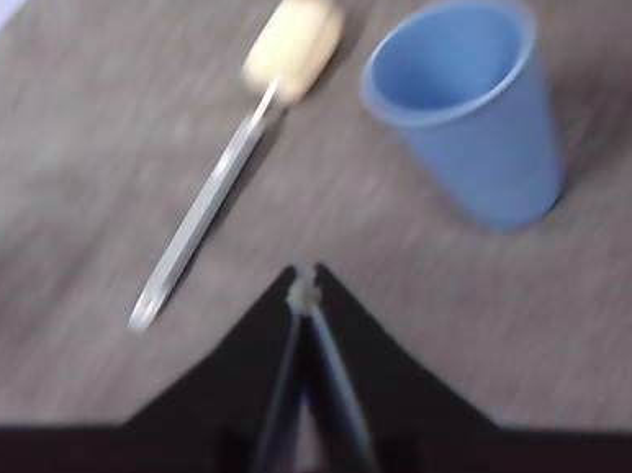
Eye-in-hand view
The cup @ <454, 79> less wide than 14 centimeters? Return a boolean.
True
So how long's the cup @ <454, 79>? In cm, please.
12.0
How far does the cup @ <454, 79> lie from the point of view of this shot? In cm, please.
39.8
